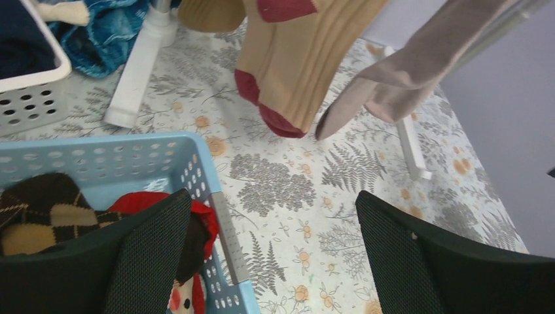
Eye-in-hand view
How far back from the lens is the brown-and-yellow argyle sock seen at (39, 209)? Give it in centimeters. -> Roughly 24.1 centimeters.
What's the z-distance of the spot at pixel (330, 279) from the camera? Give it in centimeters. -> That's 36.1 centimeters.
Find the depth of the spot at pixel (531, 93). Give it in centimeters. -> Close to 69.0 centimeters.
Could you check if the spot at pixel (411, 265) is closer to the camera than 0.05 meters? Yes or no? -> No
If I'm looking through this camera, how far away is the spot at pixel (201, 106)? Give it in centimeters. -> I'd say 39.2 centimeters.
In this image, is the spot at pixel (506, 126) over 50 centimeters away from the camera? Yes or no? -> Yes
